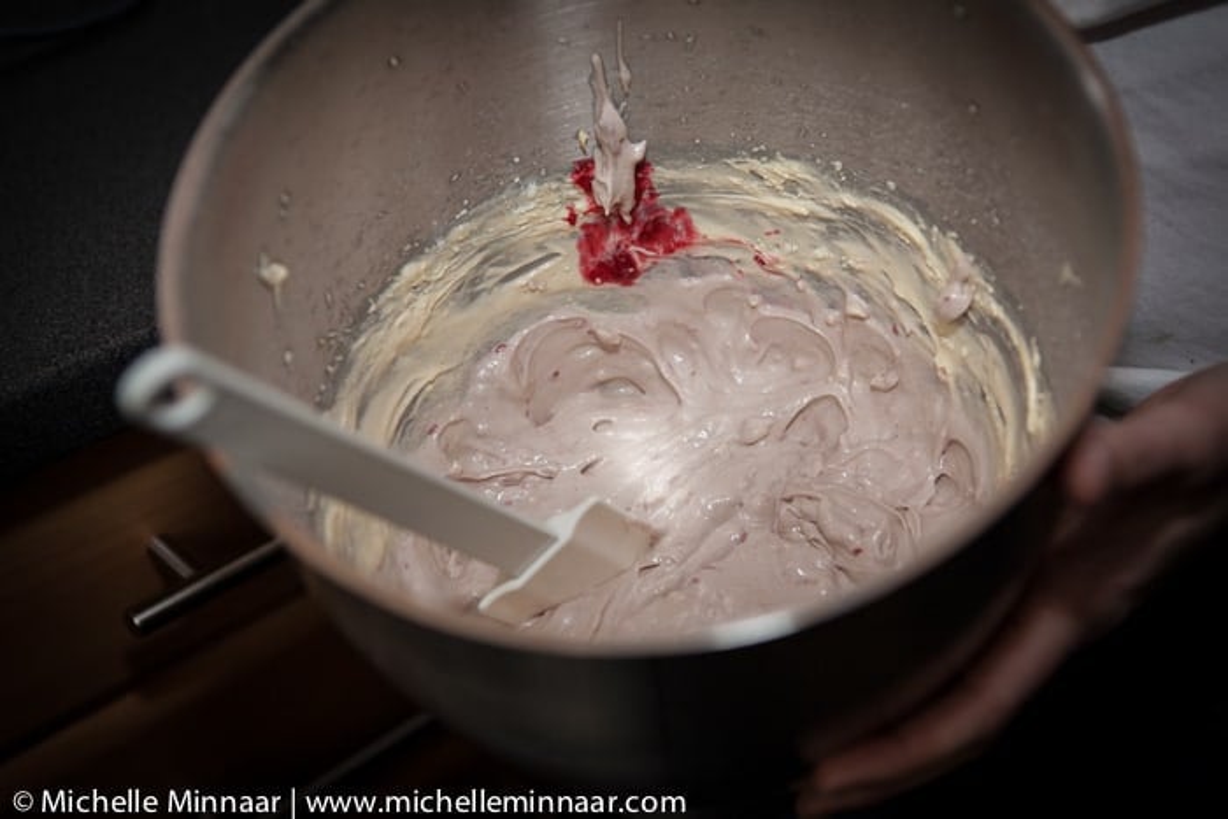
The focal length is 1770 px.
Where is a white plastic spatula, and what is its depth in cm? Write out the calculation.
Location: (379, 483)
Edges: (127, 372), (616, 572)
Span in the image = √((616 - 127)² + (572 - 372)²) = 528 px
True span ≈ 15.5 cm
Depth = focal length · true span / span in the image = 1770 · 15.5 / 528 = 52.0 cm
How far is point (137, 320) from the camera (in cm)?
64.7
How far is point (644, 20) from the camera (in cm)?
63.3
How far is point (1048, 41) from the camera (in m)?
0.53
